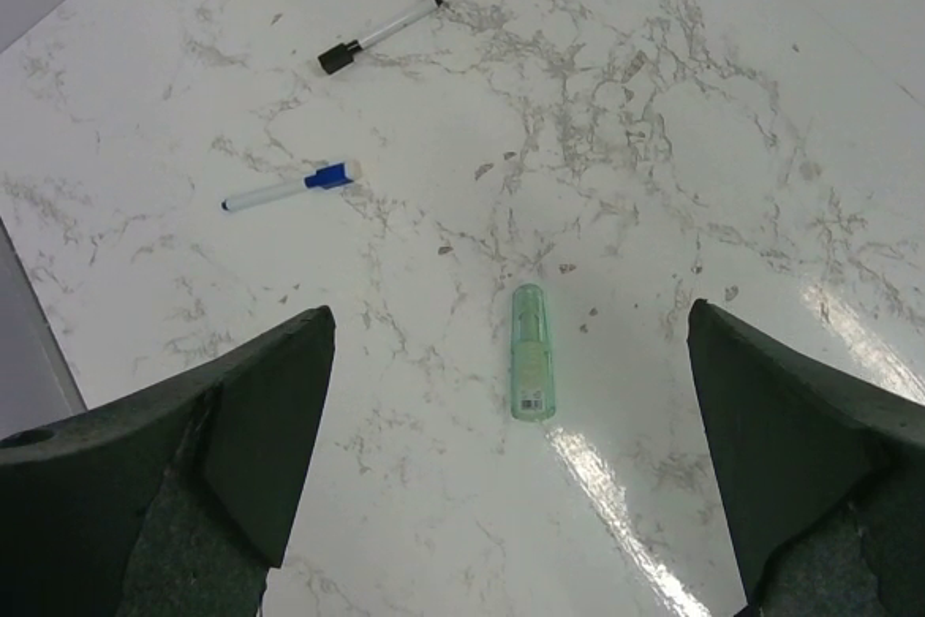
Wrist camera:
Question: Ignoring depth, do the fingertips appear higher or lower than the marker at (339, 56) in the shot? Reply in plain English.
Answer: The fingertips are lower in the shot.

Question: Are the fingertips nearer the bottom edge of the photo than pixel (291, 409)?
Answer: No.

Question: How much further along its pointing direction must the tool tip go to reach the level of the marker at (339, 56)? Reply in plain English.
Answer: About 32.6cm along the axis.

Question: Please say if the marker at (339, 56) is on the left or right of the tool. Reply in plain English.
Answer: I'd say left.

